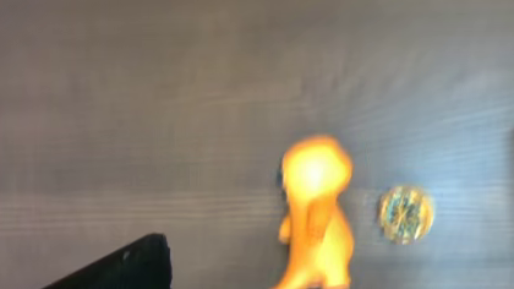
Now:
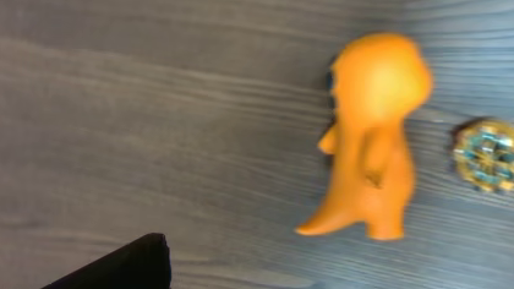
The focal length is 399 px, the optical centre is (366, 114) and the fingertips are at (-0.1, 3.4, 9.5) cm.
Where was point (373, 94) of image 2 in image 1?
[311, 178]
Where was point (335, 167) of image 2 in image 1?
[292, 242]
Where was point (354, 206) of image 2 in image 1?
[309, 264]
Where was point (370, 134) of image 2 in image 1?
[312, 206]
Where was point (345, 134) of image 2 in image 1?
[295, 211]
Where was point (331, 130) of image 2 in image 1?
[286, 218]
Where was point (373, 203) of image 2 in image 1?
[323, 258]
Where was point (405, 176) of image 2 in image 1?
[344, 236]
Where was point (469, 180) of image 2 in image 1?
[394, 239]
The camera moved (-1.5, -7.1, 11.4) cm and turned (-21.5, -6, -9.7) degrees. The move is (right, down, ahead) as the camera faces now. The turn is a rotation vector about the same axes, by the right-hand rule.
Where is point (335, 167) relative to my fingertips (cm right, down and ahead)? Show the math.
Match in image 1: (292, 242)
Lens distortion: small
With the camera's turn undone = (292, 242) rotated by (21.5, 6, 9.7) degrees = (330, 78)
Shift in y = 78 - 167 = -89 px
Pixels from centre = 78 - 114 = -36 px
Depth = (focal length * move down - pixels from centre * move ahead) / shift = (399 * (-7.1) - (-36) * 11.4) / (-89) = (-2832.9 - (-410.4)) / (-89) = -2422.5 / (-89) = 27.2 cm
Right of the camera = (x - centre x) * depth / focal length = (335 - 366) * 27.2 / 399 = -2.1 cm
Down from the camera = (y - centre y) * depth / focal length = (167 - 114) * 27.2 / 399 = 3.6 cm
Offset = (right, down, depth) - fingertips = (-2.1, 3.6, 27.2) - (-0.1, 3.4, 9.5) = (-2.0, 0.2, 17.7) cm
Between the fingers? no
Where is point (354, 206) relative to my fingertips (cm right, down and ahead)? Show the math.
Match in image 1: (309, 264)
Lens distortion: small
With the camera's turn undone = (309, 264) rotated by (21.5, 6, 9.7) degrees = (343, 100)
Shift in y = 100 - 206 = -106 px
Pixels from centre = 100 - 114 = -14 px
Depth = (focal length * move down - pixels from centre * move ahead) / shift = (399 * (-7.1) - (-14) * 11.4) / (-106) = (-2832.9 - (-159.6)) / (-106) = -2673.3 / (-106) = 25.2 cm
Right of the camera = (x - centre x) * depth / focal length = (354 - 366) * 25.2 / 399 = -0.8 cm
Down from the camera = (y - centre y) * depth / focal length = (206 - 114) * 25.2 / 399 = 5.8 cm
Offset = (right, down, depth) - fingertips = (-0.8, 5.8, 25.2) - (-0.1, 3.4, 9.5) = (-0.7, 2.4, 15.7) cm
Between the fingers? no
